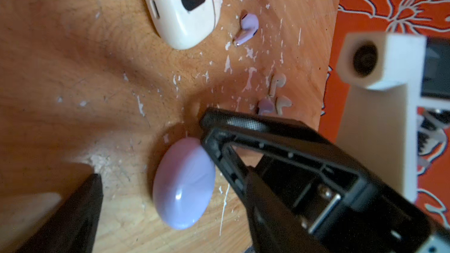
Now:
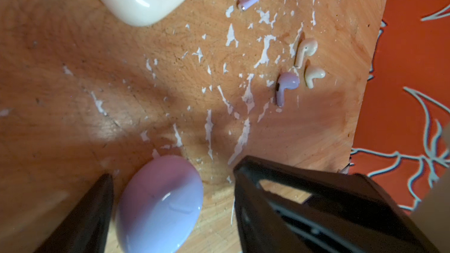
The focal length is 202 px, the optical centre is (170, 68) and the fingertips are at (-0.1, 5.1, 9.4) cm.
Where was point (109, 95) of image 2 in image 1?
[148, 100]
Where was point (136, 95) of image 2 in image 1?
[164, 102]
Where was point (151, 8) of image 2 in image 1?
[189, 38]
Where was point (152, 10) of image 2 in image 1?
[189, 40]
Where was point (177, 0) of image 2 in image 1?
[204, 35]
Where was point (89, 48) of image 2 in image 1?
[140, 62]
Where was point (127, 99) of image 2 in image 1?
[158, 106]
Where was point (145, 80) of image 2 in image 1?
[171, 92]
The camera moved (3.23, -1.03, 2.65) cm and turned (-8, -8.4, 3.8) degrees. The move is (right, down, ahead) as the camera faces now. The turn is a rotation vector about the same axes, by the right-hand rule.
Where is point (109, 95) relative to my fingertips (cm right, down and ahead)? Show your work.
In image 1: (148, 100)
Lens distortion: small
Corrected for the turn = (148, 100) rotated by (8, 8.4, -3.8) degrees = (179, 72)
Parallax in x = 179 − 109 = 70 px
Pixels from centre = 179 − 170 = 9 px
Depth = (focal length × move right − pixels from centre × move ahead) ÷ parallax = (202 × 3.23 − 9 × 2.65) ÷ 70 = (652.46 − 23.85) ÷ 70 = 628.61 ÷ 70 = 9.0 cm
Right of the camera = (x − centre x) × depth ÷ focal length = (109 − 170) × 9.0 ÷ 202 = -2.7 cm
Down from the camera = (y − centre y) × depth ÷ focal length = (95 − 68) × 9.0 ÷ 202 = 1.2 cm
Offset = (right, down, depth) − fingertips = (-2.7, 1.2, 9.0) − (-0.1, 5.1, 9.4) = (-2.6, -3.9, -0.4) cm
Between the fingers? no
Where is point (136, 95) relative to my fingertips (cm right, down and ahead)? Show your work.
In image 1: (164, 102)
Lens distortion: small
Corrected for the turn = (164, 102) rotated by (8, 8.4, -3.8) degrees = (195, 73)
Parallax in x = 195 − 136 = 59 px
Pixels from centre = 195 − 170 = 25 px
Depth = (focal length × move right − pixels from centre × move ahead) ÷ parallax = (202 × 3.23 − 25 × 2.65) ÷ 59 = (652.46 − 66.25) ÷ 59 = 586.21 ÷ 59 = 9.9 cm
Right of the camera = (x − centre x) × depth ÷ focal length = (136 − 170) × 9.9 ÷ 202 = -1.7 cm
Down from the camera = (y − centre y) × depth ÷ focal length = (95 − 68) × 9.9 ÷ 202 = 1.3 cm
Offset = (right, down, depth) − fingertips = (-1.7, 1.3, 9.9) − (-0.1, 5.1, 9.4) = (-1.6, -3.8, 0.5) cm
Between the fingers? no
